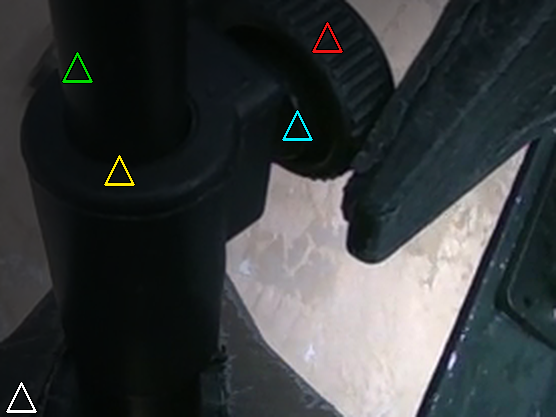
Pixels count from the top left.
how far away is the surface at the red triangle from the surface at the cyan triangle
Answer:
10 mm.
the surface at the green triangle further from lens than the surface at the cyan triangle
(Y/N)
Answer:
N.
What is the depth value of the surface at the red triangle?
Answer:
87 mm.
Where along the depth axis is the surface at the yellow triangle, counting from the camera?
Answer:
73 mm.
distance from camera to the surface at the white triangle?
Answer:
87 mm.
